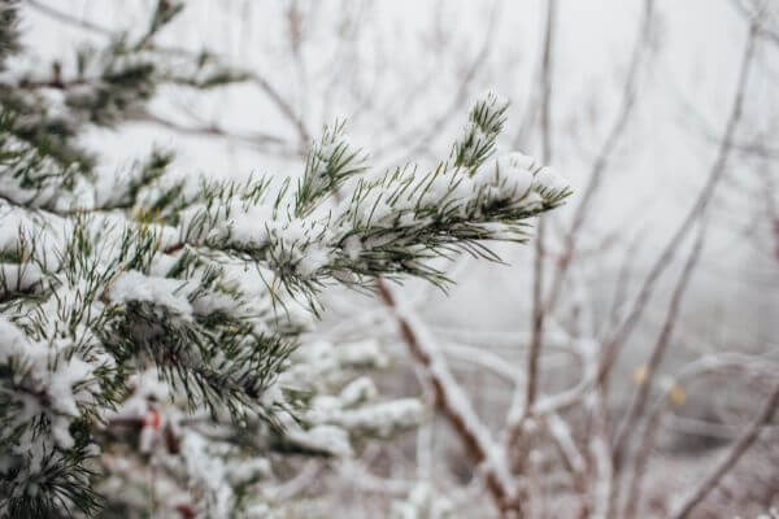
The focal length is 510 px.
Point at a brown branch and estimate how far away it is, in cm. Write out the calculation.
Pixel: (686, 223)
Edge pixels: (603, 382), (753, 26)
Span in the image = sqrt((753 - 603)**2 + (382 - 26)**2) = 386 px
Actual span ~ 85.0 cm
Distance = focal length * actual span / span in the image = 510 * 85.0 / 386 = 112.3 cm
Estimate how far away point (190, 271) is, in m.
0.384
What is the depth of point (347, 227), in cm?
34.3
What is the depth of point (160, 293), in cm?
36.0
